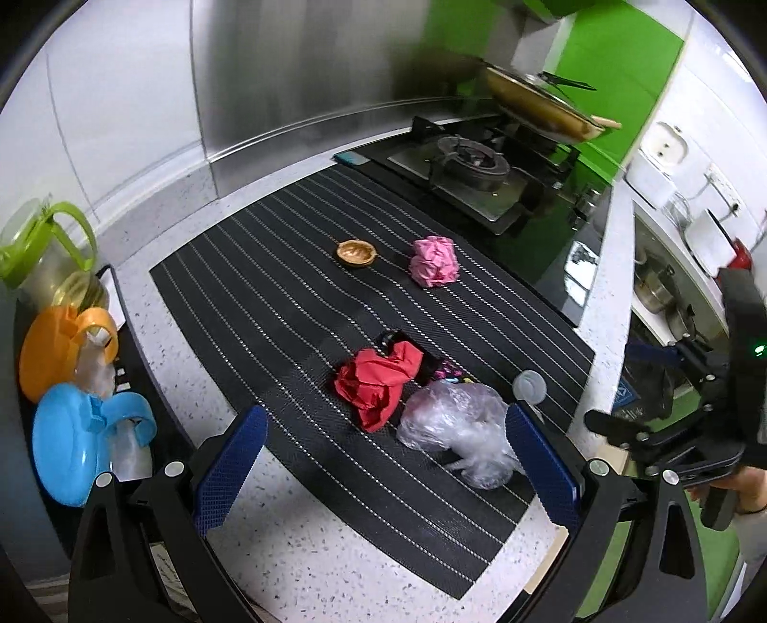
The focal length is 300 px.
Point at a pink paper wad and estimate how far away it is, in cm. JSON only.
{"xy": [434, 260], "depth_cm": 25.8}
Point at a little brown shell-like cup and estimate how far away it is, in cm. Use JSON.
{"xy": [356, 251], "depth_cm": 28.3}
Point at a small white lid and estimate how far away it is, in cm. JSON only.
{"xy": [528, 384], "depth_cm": 24.2}
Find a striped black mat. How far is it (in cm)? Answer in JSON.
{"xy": [269, 306], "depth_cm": 25.0}
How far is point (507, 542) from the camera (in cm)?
17.6
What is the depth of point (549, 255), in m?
0.348
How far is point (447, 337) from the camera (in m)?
0.264
